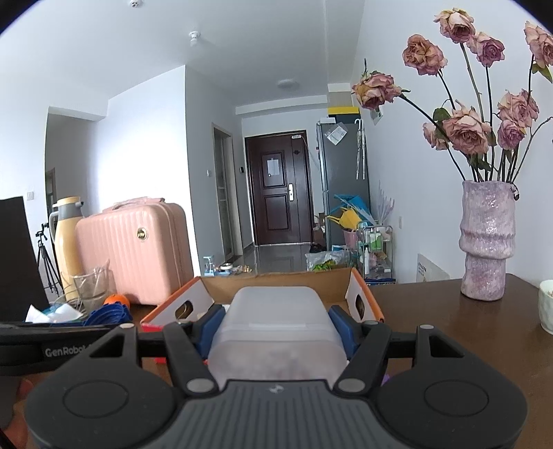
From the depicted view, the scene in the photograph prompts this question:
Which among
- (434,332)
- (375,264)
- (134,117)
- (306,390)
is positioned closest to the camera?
(306,390)

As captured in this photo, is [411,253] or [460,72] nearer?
[460,72]

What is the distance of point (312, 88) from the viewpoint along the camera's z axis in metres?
3.603

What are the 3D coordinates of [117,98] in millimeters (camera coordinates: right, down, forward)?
(-2216, -2097, 2597)

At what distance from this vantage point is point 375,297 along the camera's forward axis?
0.513 m

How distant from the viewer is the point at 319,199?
15.263 ft

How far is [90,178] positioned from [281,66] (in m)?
3.093

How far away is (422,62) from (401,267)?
164.3 cm

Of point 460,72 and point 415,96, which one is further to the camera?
point 415,96

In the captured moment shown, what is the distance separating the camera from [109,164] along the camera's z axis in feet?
9.219

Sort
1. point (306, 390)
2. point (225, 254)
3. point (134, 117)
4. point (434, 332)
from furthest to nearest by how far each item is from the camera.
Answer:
point (225, 254) → point (134, 117) → point (434, 332) → point (306, 390)

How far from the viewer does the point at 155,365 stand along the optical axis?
0.332 meters

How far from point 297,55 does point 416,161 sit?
7.473 ft

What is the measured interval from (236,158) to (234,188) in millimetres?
595

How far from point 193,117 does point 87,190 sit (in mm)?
1939

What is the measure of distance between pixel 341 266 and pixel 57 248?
2313 millimetres

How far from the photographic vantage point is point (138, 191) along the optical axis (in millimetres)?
2817

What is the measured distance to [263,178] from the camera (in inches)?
186.93

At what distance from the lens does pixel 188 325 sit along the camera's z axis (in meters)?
0.102

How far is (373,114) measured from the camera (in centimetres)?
202.2

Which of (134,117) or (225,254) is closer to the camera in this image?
(134,117)

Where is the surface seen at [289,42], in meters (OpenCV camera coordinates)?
(0.133, -2.291, 2.163)

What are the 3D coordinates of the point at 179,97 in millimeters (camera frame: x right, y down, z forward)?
(-1142, -1778, 2479)
